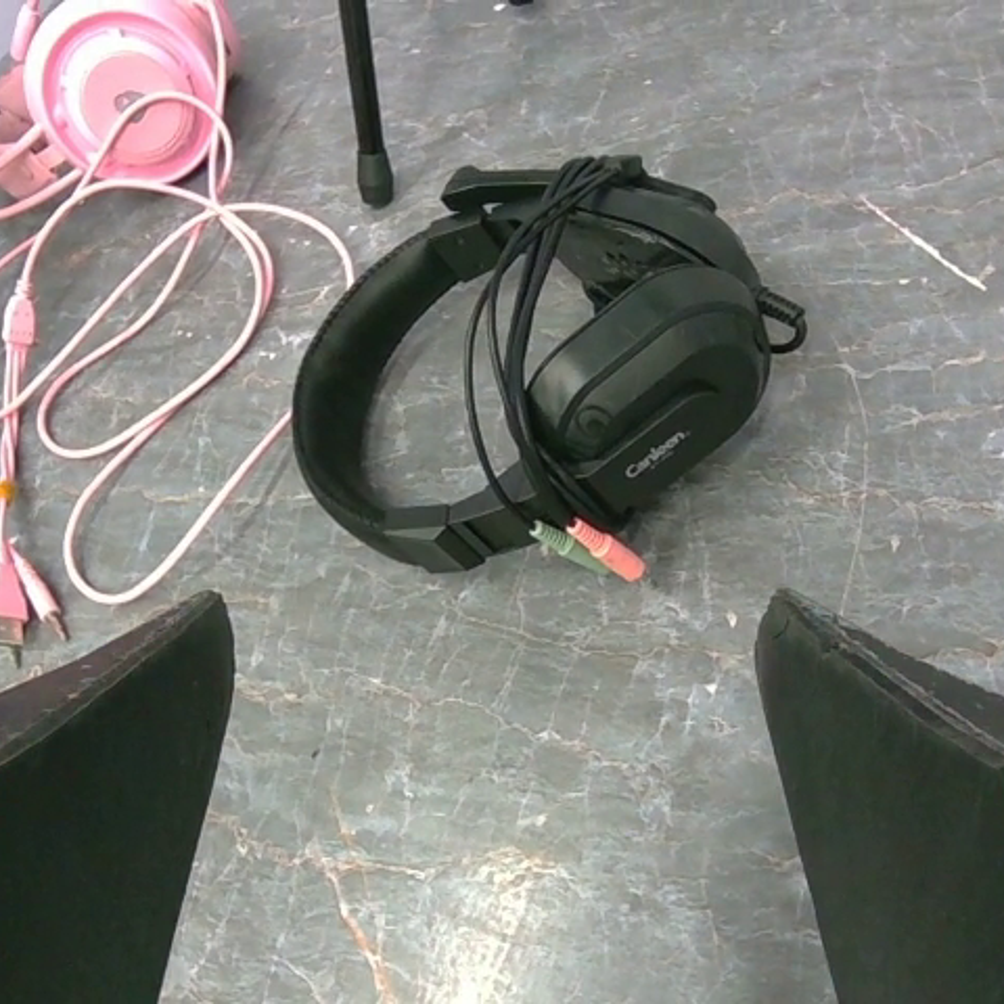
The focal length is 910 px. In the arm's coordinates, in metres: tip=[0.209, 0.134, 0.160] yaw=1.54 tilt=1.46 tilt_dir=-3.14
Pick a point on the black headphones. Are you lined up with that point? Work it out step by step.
Black headphones: at (641, 396)
Going straight down, the gripper lands at: (661, 818)
Error right in the picture ~ 0.017 m (measured parallel to the ground, though from here the point appears left of the landing spot)
Error up in the picture ~ 0.107 m
Picture right, in the arm's axes = (cos(yaw), sin(yaw)) = (cos(1.54), sin(1.54)) = (0.031, 1.000)
Picture up, in the arm's axes = (-sin(yaw), cos(yaw)) = (-1.000, 0.031)
Move = error right * picture right + error up * picture up = 0.017 * (0.031, 1.000) + 0.107 * (-1.000, 0.031) = (-0.106, 0.020) m
Target = tip + move = (0.209, 0.134) + (-0.106, 0.020) = (0.103, 0.154) m
Distance to move = sqrt((-0.106)**2 + 0.020**2) = 0.108 m
Lined up (within 0.02 m)? 0.108 >= 0.02, so no
